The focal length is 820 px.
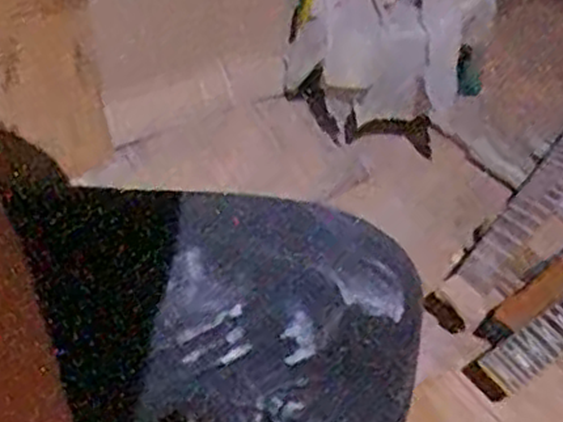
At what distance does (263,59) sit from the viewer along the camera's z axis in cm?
135.2

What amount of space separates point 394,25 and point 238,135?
318 mm

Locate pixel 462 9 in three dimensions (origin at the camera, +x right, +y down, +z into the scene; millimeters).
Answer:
(259, -287, 1189)

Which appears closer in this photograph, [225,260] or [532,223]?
[225,260]

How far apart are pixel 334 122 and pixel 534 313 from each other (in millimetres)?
451

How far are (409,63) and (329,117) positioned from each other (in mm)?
162

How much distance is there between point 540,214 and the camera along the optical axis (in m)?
1.155

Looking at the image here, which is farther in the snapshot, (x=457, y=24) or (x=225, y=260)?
(x=457, y=24)

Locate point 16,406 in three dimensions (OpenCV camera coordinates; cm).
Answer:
(-13.8, 10.2, 41.7)

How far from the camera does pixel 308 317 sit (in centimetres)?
42.4

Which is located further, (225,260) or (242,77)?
(242,77)

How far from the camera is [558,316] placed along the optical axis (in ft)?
3.381

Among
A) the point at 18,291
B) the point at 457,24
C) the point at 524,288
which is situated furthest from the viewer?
the point at 457,24

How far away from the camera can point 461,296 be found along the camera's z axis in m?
1.084

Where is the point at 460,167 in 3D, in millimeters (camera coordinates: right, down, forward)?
(286, -70, 1318)

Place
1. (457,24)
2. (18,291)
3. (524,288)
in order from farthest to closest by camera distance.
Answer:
(457,24) > (524,288) > (18,291)

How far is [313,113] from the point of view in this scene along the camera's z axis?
1332 millimetres

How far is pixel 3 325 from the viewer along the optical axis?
417mm

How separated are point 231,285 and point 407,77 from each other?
0.863 m

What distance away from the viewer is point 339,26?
1.280 m

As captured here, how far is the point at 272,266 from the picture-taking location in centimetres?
43.3

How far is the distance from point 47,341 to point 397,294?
18.8cm

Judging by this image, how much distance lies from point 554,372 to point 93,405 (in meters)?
0.764
